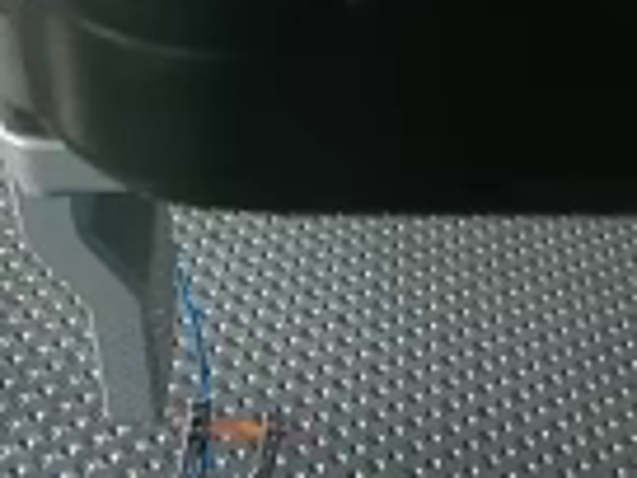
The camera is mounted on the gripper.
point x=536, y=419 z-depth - 76.3 centimetres
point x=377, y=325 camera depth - 80.6 centimetres
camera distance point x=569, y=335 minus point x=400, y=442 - 11.2 centimetres
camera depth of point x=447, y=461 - 72.1 centimetres
